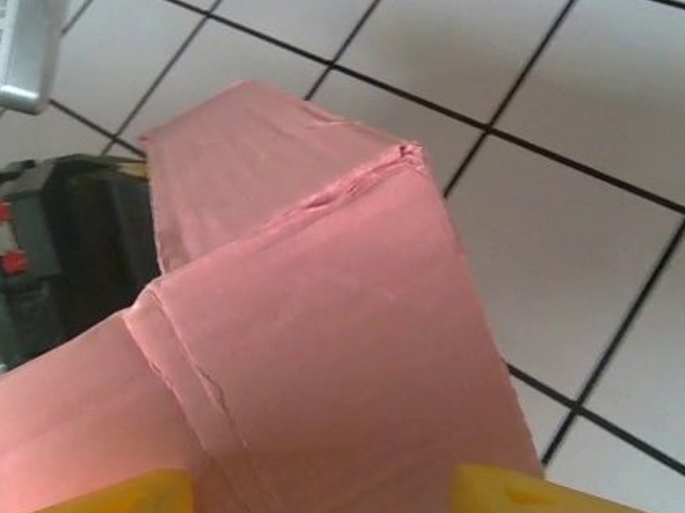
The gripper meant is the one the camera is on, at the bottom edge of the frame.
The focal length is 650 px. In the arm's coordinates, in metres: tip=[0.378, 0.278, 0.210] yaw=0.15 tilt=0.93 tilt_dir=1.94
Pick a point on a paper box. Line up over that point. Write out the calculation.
Paper box: at (322, 339)
Where the gripper would land: (325, 503)
Error right in the picture ~ 0.004 m
Error up in the picture ~ 0.021 m
Picture right, in the arm's axes = (cos(yaw), sin(yaw)) = (cos(0.15), sin(0.15)) = (0.989, 0.149)
Picture up, in the arm's axes = (-sin(yaw), cos(yaw)) = (-0.149, 0.989)
Move = error right * picture right + error up * picture up = 0.004 * (0.989, 0.149) + 0.021 * (-0.149, 0.989) = (0.001, 0.021) m
Target = tip + move = (0.378, 0.278) + (0.001, 0.021) = (0.379, 0.299) m
Length of the move = sqrt(0.001**2 + 0.021**2) = 0.021 m
Already lined up (within 0.02 m)? 0.021 >= 0.02, so no
